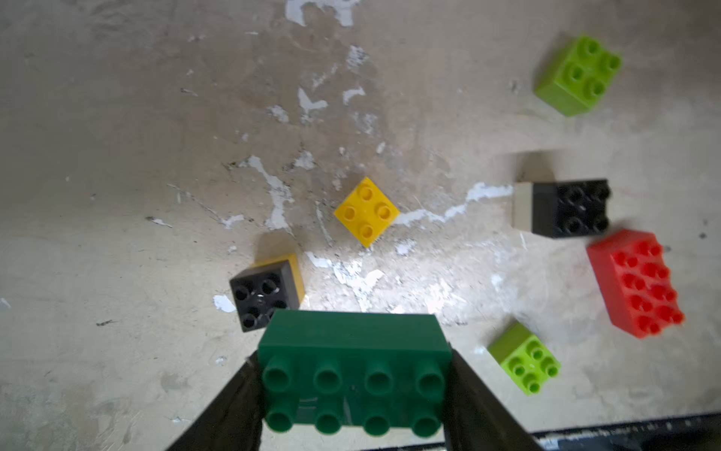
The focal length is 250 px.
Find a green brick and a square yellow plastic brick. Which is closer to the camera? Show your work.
Green brick: at (354, 368), depth: about 8.0 cm
Square yellow plastic brick: at (366, 212), depth: about 16.4 cm
Comparison: 8.0 < 16.4
Closer: green brick
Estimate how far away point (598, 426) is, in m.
0.205
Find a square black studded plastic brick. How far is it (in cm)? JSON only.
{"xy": [569, 204], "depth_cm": 14.2}
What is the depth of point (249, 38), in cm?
17.1
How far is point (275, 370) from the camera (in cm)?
8.0
